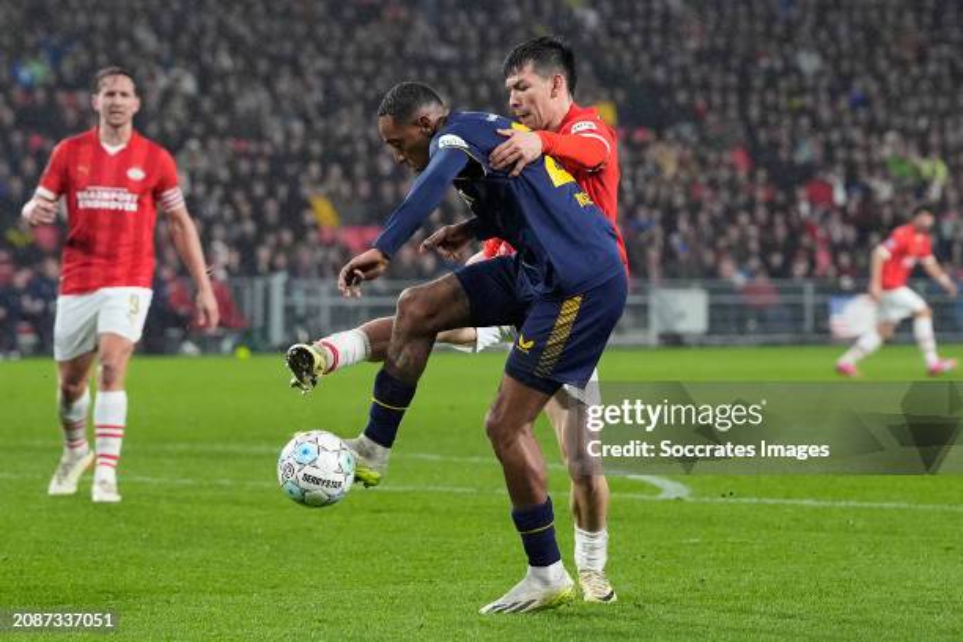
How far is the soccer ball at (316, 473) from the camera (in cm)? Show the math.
Edge pixels: (276, 468), (355, 468)
Actual size: about 29.7 cm
Size in the image = 355 - 276 = 79 px
Focal length: about 3480 px
Depth = focal length * actual size / size in the image = 3480 * 29.7 / 79 = 1308.3 cm
